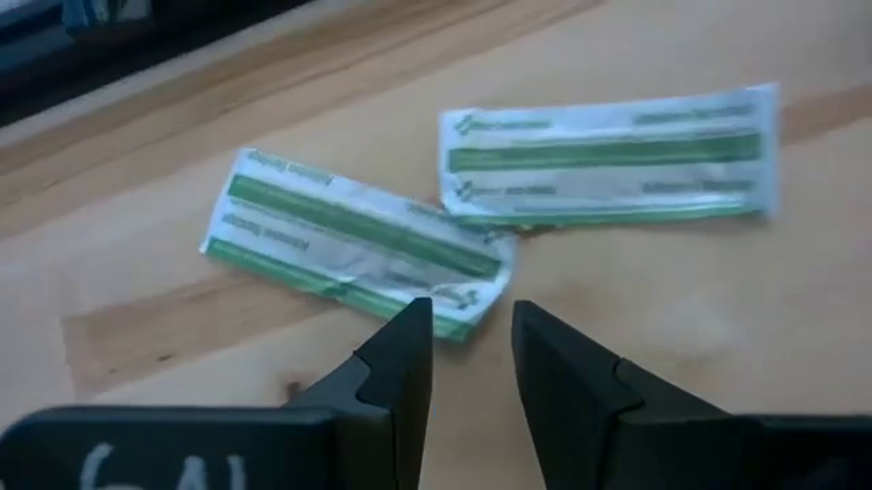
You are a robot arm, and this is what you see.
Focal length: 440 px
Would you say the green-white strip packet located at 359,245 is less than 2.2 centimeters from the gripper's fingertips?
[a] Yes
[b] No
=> b
